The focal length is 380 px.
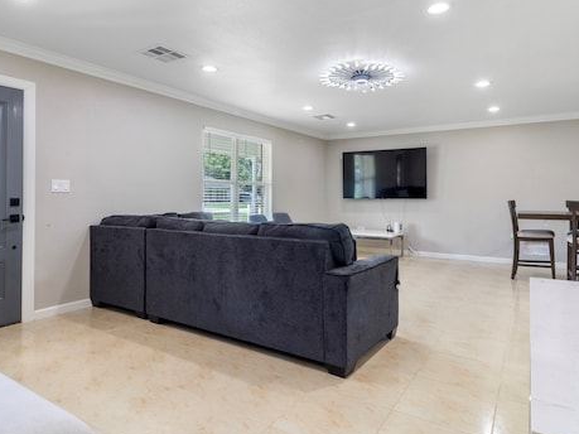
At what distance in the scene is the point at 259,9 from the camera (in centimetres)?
266

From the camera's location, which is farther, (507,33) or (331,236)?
(507,33)

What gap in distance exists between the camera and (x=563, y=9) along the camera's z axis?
8.71 feet

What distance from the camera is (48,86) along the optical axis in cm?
351

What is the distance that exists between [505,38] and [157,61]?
314cm

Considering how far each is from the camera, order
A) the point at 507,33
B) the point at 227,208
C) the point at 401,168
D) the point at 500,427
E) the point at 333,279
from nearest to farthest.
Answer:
the point at 500,427, the point at 333,279, the point at 507,33, the point at 227,208, the point at 401,168

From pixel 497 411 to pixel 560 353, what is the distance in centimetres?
154

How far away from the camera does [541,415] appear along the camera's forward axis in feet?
1.86

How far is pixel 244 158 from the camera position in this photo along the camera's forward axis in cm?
605

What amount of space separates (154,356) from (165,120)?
297 cm

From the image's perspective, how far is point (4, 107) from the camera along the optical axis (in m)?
3.22

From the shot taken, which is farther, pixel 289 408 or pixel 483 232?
pixel 483 232

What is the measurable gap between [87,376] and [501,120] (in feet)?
21.7

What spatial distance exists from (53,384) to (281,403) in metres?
1.38

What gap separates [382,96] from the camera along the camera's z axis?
4958 mm

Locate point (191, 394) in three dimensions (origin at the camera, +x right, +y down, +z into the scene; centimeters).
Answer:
(-56, 101, 219)

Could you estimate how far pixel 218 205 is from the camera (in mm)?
5652

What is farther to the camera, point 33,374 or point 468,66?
point 468,66

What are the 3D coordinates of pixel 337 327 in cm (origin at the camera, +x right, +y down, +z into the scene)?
(29, 68, 236)

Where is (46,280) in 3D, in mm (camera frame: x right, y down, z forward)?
(-2267, 589, 3552)

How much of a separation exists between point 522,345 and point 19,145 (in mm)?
4419

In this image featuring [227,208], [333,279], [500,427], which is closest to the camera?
[500,427]

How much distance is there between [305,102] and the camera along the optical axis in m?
5.30
